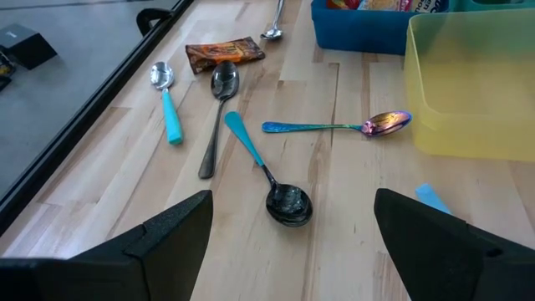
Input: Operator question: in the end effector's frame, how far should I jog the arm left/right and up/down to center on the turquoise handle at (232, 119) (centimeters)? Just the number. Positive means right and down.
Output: (-6.1, 2.8)
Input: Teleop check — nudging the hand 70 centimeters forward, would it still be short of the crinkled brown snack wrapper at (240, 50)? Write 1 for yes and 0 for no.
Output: 0
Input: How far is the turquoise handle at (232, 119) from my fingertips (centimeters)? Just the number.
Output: 27.1
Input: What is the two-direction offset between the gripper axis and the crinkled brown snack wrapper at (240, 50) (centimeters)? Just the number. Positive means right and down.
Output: (-6.2, -6.2)
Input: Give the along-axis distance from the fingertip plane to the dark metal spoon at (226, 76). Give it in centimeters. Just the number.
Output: 31.4
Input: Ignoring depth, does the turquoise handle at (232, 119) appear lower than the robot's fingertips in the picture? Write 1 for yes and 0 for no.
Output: 0
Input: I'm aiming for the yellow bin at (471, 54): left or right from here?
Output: right
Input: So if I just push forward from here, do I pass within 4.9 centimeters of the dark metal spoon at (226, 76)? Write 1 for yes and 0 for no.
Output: 0
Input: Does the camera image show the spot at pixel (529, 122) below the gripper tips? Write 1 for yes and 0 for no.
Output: 0
